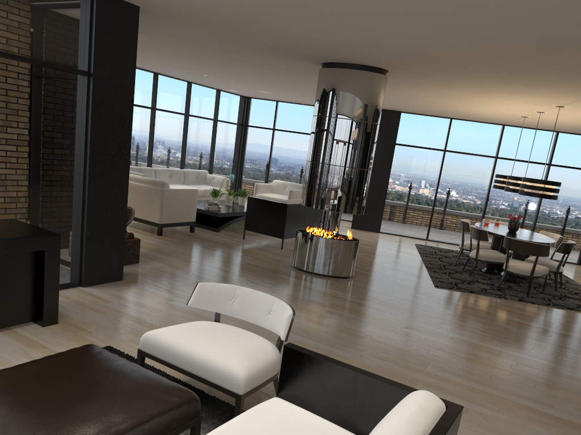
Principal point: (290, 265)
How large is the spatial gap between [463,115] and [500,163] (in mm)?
1535

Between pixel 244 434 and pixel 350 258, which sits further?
pixel 350 258

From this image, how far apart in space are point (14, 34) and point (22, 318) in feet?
7.42

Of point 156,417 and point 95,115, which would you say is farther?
point 95,115

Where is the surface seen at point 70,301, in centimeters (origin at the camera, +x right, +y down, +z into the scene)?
(-201, 33, 457)

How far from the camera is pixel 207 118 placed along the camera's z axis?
38.4 feet

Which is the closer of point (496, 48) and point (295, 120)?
point (496, 48)

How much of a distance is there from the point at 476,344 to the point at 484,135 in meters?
7.31

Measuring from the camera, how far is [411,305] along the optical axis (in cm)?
599

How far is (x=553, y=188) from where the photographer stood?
285 inches

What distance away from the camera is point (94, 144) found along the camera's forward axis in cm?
472

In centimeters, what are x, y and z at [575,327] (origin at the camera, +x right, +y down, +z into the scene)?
(343, 75, 603)

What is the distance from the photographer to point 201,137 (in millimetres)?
11742

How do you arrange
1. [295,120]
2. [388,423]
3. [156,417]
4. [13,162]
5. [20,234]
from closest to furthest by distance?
[388,423] → [156,417] → [20,234] → [13,162] → [295,120]

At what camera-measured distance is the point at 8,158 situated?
418cm

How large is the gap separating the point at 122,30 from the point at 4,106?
4.36ft

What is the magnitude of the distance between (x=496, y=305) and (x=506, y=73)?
113 inches

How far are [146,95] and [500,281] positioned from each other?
24.8ft

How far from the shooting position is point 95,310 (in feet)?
14.6

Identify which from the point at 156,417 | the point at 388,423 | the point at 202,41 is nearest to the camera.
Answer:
the point at 388,423

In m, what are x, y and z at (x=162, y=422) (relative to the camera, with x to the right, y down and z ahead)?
(-0.56, 0.69, 2.19)

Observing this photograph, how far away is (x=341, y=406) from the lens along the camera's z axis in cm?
218

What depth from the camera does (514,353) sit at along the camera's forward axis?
4839mm
